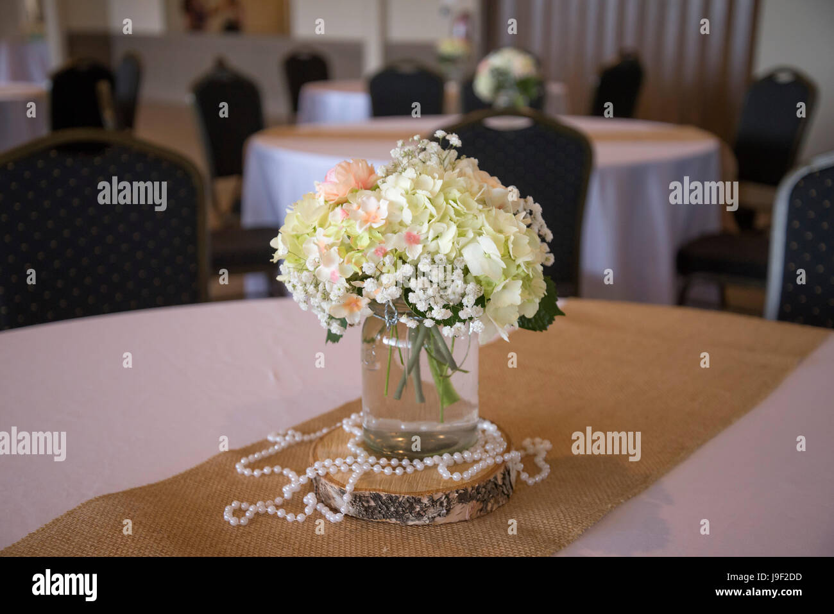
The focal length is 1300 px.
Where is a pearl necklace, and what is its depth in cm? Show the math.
Pixel: (365, 464)
Edge pixels: (225, 509), (550, 446)
Span in the image = sqrt((550 - 225)^2 + (509 - 446)^2) = 331 px
Actual span: about 30.6 cm
Depth = focal length * actual span / span in the image = 1300 * 30.6 / 331 = 120.2 cm
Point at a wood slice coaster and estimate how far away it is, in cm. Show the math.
Pixel: (412, 489)
Edge pixels: (314, 480), (509, 498)
Span in the image = sqrt((509 - 314)^2 + (498 - 480)^2) = 196 px
Actual span: about 17.5 cm
Depth = focal length * actual span / span in the image = 1300 * 17.5 / 196 = 116.1 cm
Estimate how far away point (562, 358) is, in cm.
160.3
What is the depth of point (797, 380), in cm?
150.7
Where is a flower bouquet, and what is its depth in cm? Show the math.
Pixel: (419, 283)
Edge pixels: (401, 142), (441, 453)
Span in the image = sqrt((441 - 401)^2 + (453 - 142)^2) = 314 px
Actual span: about 27.3 cm
Depth = focal length * actual span / span in the image = 1300 * 27.3 / 314 = 113.0 cm
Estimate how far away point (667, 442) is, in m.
1.341
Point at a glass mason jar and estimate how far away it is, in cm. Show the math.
Pixel: (417, 388)
Edge pixels: (382, 305), (441, 453)
Span in the image = sqrt((441 - 382)^2 + (453 - 305)^2) = 159 px
Actual span: about 14.5 cm
Depth = focal length * actual span / span in the image = 1300 * 14.5 / 159 = 118.6 cm
